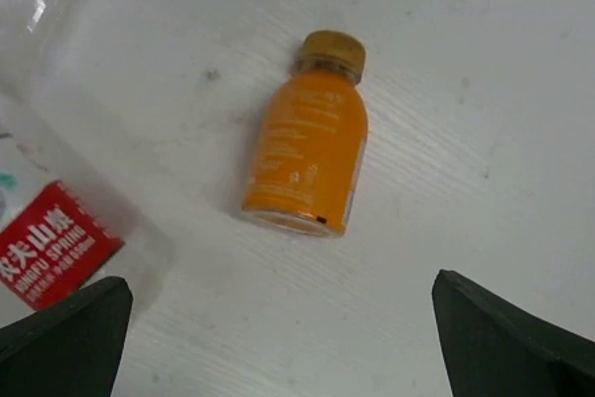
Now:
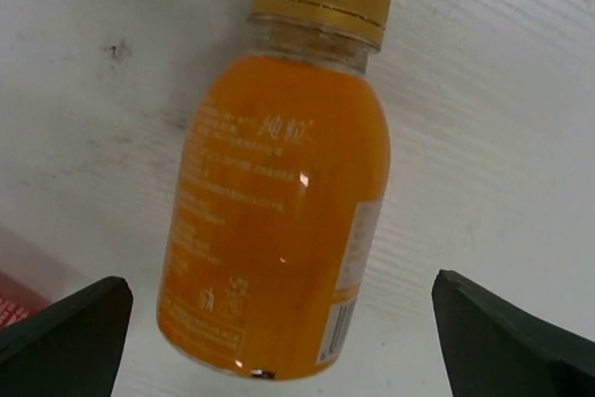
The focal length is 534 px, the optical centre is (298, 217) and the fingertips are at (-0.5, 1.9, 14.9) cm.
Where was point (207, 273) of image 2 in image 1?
[295, 164]
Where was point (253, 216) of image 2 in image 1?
[321, 134]
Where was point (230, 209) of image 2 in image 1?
[310, 131]
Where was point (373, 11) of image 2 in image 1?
[360, 61]
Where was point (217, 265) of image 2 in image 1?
[301, 159]
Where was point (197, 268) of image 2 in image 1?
[288, 162]
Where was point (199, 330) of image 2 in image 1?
[288, 193]
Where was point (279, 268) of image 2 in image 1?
[331, 161]
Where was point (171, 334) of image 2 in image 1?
[263, 201]
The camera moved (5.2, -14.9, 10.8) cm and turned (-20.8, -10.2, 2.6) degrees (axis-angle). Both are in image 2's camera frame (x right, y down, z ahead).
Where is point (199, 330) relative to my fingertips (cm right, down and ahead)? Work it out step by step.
Match in image 1: (288, 193)
Lens distortion: small
Without the rotation = (288, 193) rotated by (20.8, 10.2, -2.6) degrees = (382, -18)
Parallax in y = -18 - 330 = -348 px
Pixels from centre = -18 - 217 = -235 px
Depth = (focal length * move down - pixels from centre * move ahead) / parallax = (534 * (-14.9) - (-235) * 10.8) / (-348) = (-7956.6 - (-2538)) / (-348) = -5418.6 / (-348) = 15.6 cm
Right of the camera = (x - centre x) * depth / focal length = (199 - 298) * 15.6 / 534 = -2.9 cm
Down from the camera = (y - centre y) * depth / focal length = (330 - 217) * 15.6 / 534 = 3.3 cm
Offset = (right, down, depth) - fingertips = (-2.9, 3.3, 15.6) - (-0.5, 1.9, 14.9) = (-2.4, 1.4, 0.7) cm
Between the fingers? maybe
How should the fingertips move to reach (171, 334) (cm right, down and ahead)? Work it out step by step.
Match in image 1: (263, 201)
Lens distortion: small
Without the rotation = (263, 201) rotated by (20.8, 10.2, -2.6) degrees = (355, -6)
Parallax in y = -6 - 334 = -340 px
Pixels from centre = -6 - 217 = -223 px
Depth = (focal length * move down - pixels from centre * move ahead) / parallax = (534 * (-14.9) - (-223) * 10.8) / (-340) = (-7956.6 - (-2408.4)) / (-340) = -5548.2 / (-340) = 16.3 cm
Right of the camera = (x - centre x) * depth / focal length = (171 - 298) * 16.3 / 534 = -3.9 cm
Down from the camera = (y - centre y) * depth / focal length = (334 - 217) * 16.3 / 534 = 3.6 cm
Offset = (right, down, depth) - fingertips = (-3.9, 3.6, 16.3) - (-0.5, 1.9, 14.9) = (-3.4, 1.7, 1.4) cm
Between the fingers? no
